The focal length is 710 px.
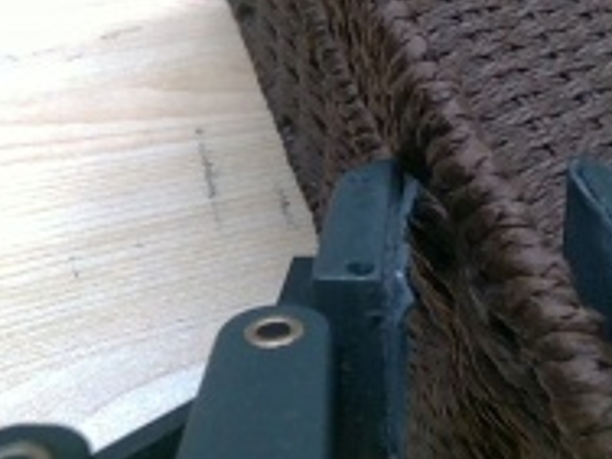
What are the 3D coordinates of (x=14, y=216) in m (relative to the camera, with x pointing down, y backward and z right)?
(-0.005, -0.229, -0.087)

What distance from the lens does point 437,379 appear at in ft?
0.392

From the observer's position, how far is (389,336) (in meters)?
0.077

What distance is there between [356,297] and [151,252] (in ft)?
0.504

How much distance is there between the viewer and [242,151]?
240 mm

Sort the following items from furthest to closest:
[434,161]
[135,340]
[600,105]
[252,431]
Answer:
[600,105]
[135,340]
[434,161]
[252,431]

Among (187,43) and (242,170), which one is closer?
(242,170)

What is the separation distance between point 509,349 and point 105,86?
0.209m

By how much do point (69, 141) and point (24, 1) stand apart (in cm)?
7.5

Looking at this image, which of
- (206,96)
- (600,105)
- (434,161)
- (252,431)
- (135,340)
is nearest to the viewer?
(252,431)

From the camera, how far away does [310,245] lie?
0.721 feet

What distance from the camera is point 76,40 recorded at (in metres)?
0.270

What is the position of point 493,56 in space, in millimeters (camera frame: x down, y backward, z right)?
(-61, -241, 67)

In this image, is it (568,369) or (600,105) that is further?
(600,105)

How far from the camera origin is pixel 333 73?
0.509 feet

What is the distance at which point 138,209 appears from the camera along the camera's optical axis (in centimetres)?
22.9

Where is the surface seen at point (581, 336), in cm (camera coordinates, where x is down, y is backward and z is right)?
(1.1, -7.2, 2.9)

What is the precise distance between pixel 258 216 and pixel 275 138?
32mm

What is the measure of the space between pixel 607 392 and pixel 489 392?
0.023m

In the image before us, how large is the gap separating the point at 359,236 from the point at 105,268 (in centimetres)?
15.0

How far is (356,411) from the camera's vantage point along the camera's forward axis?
0.079 m

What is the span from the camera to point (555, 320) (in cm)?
7.4

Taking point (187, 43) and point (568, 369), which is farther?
point (187, 43)
